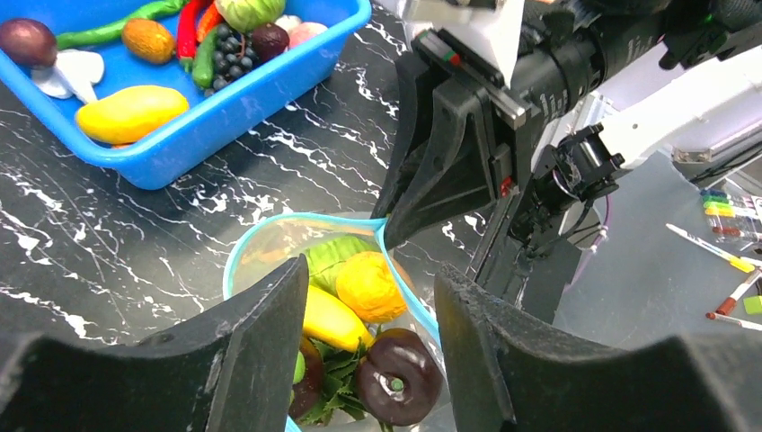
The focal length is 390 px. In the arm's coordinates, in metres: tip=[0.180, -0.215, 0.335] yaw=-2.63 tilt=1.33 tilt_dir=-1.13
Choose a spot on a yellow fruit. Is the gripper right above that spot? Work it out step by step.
Yellow fruit: pixel (334, 326)
Where the gripper would land: (314, 334)
Error right in the image ~ 0.014 m
Error up in the image ~ 0.005 m
Image right, in the arm's axes = (cos(yaw), sin(yaw)) = (cos(-2.63), sin(-2.63)) = (-0.872, -0.490)
Image up, in the arm's axes = (-sin(yaw), cos(yaw)) = (0.490, -0.872)
Move = error right * image right + error up * image up = 0.014 * (-0.872, -0.490) + 0.005 * (0.490, -0.872) = (-0.010, -0.011) m
New position = tip + move = (0.180, -0.215) + (-0.010, -0.011) = (0.170, -0.226) m
Distance to move = sqrt((-0.010)**2 + (-0.011)**2) = 0.015 m
Lined up (within 0.02 m)? 0.015 < 0.02, so yes
